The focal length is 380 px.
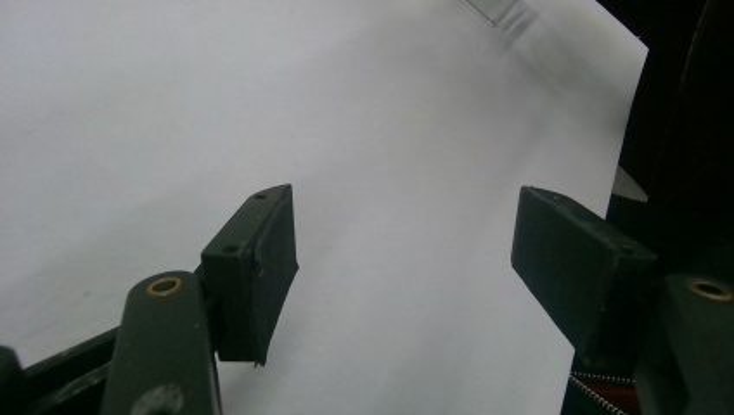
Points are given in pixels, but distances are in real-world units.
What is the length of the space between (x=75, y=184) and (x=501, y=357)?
19.7 cm

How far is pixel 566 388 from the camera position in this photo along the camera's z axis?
0.195 meters

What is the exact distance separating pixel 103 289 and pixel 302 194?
8.4cm

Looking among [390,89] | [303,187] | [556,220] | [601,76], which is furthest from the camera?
[601,76]

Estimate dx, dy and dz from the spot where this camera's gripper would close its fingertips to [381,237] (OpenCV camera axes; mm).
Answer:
(-3, 13, 72)

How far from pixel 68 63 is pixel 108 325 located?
113mm

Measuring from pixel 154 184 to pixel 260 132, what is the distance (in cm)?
5.3

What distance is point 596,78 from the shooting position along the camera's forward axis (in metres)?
0.368

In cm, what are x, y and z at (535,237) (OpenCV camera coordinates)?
(4.4, 0.8, 9.8)

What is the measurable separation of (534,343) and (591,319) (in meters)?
0.134

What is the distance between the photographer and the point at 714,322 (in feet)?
0.187

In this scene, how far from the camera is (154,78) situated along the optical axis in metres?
0.170

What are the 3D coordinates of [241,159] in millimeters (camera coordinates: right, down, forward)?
(-57, -22, 171)

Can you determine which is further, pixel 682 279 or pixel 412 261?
pixel 412 261

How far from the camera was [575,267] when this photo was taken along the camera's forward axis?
8.2cm

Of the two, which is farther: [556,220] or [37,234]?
[37,234]

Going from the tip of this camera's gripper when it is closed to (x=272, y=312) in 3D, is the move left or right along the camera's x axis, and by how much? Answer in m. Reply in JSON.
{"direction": "left", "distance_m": 0.031}

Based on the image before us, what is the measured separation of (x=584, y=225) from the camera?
0.080 m

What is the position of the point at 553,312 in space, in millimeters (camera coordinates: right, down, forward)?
(45, 25, 90)

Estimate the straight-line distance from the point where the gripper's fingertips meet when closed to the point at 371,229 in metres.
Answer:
0.073

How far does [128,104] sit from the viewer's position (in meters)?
0.160

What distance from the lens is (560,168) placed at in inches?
10.80

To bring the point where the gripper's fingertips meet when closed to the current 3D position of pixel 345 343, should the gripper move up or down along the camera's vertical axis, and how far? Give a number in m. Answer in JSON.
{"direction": "down", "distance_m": 0.054}

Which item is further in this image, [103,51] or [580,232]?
[103,51]

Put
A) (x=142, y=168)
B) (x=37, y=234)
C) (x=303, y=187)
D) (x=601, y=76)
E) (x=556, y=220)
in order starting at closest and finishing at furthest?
(x=556, y=220) < (x=37, y=234) < (x=142, y=168) < (x=303, y=187) < (x=601, y=76)

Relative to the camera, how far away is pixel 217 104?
0.178 metres

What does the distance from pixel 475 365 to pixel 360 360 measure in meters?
0.058
